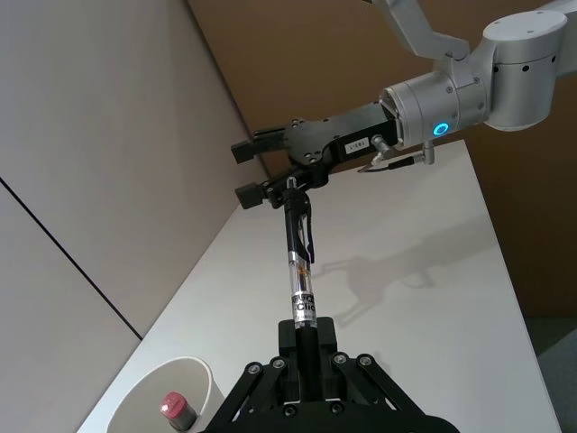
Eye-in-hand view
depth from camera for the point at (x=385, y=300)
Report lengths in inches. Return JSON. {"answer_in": 16.8}
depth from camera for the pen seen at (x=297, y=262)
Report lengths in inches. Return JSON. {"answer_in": 7.1}
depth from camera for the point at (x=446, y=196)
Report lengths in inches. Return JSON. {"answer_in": 22.5}
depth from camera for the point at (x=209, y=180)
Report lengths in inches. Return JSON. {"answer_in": 29.7}
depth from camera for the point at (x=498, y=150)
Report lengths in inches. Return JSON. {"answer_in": 28.5}
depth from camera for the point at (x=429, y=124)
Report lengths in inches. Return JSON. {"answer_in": 11.9}
